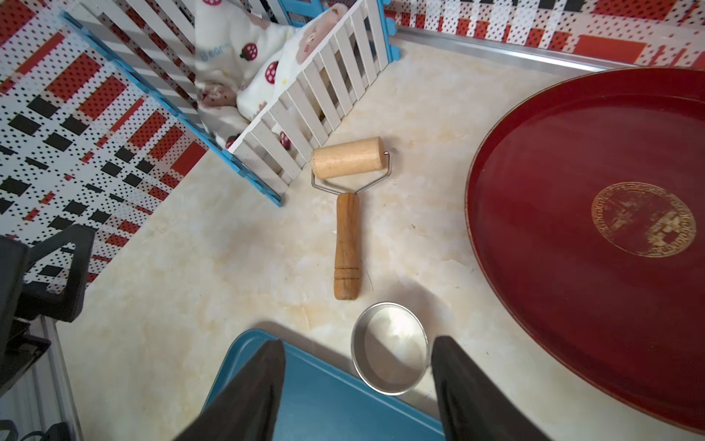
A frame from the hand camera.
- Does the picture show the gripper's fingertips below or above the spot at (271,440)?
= above
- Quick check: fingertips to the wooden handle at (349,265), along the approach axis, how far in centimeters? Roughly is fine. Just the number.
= 16
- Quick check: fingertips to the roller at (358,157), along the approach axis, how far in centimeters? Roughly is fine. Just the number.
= 25
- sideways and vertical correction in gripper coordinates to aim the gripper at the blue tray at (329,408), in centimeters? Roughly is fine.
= 3 to the left and 18 down
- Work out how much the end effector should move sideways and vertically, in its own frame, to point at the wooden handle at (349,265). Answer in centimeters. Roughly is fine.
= 1 to the left and 8 down
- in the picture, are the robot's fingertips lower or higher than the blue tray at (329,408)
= higher
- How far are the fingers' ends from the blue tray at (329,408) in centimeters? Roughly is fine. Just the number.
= 20
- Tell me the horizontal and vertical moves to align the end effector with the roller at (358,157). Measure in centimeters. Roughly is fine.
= 0 to the right and 1 up
